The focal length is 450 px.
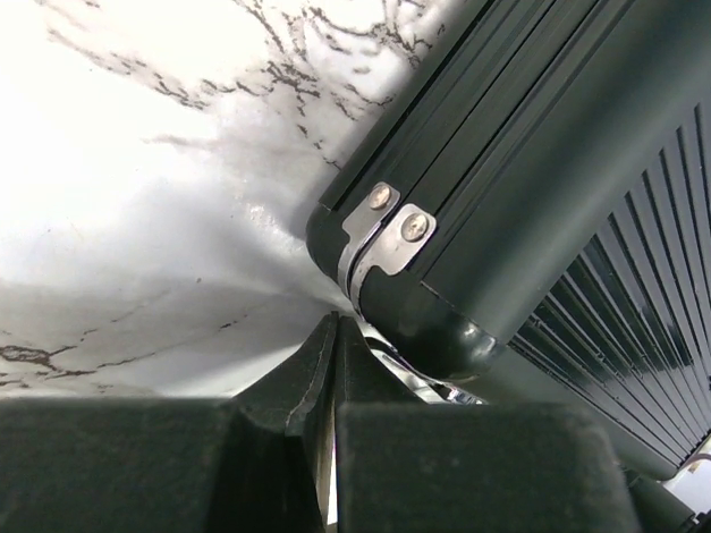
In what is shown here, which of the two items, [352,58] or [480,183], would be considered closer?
[480,183]

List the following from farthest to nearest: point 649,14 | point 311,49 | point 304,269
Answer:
point 304,269
point 311,49
point 649,14

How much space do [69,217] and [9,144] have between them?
0.017 meters

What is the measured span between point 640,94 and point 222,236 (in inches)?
3.87

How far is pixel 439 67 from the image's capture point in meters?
0.113

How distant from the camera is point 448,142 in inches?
3.98

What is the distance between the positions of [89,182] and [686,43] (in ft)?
0.405

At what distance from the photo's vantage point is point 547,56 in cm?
9.3

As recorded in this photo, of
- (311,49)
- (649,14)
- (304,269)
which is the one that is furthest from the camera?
(304,269)

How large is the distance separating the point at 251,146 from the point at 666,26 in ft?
0.295

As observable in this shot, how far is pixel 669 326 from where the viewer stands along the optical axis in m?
0.184

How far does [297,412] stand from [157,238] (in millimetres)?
62

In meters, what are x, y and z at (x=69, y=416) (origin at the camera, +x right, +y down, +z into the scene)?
(-0.022, 0.011, 0.033)

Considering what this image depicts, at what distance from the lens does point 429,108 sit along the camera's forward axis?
0.361 ft

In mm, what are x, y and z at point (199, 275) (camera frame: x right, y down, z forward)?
(-42, 2, 119)

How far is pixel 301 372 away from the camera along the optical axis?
9.4 centimetres

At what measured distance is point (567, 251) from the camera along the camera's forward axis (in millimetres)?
88

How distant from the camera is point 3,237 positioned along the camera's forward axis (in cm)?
9.2

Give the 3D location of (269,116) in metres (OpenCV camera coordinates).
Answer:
(-0.021, -0.037, 0.108)

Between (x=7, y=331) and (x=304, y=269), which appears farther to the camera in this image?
(x=304, y=269)

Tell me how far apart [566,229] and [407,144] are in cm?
4.3

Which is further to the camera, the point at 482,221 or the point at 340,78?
the point at 340,78

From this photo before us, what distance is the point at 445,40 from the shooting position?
0.115 metres
